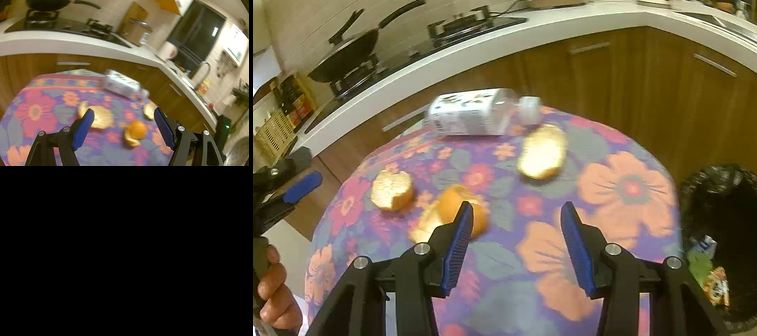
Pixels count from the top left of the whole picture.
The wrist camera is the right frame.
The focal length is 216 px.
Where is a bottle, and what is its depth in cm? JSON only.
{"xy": [481, 116], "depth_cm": 29.5}
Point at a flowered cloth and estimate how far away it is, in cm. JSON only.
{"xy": [625, 188], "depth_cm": 21.0}
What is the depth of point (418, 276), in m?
0.061
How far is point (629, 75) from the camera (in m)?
0.635
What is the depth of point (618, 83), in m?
0.636
